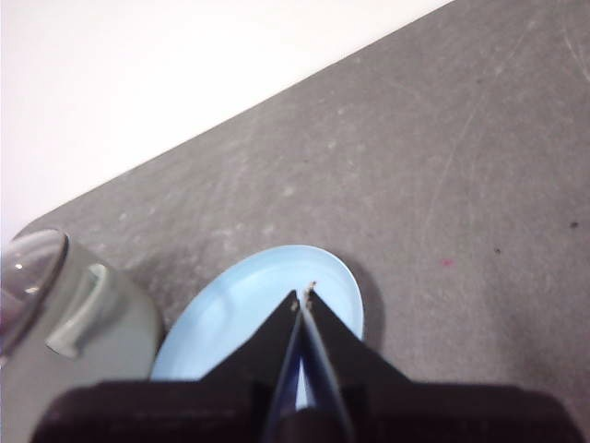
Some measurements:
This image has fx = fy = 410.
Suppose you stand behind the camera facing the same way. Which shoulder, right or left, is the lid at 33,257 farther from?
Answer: right
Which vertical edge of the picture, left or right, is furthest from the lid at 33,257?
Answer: right
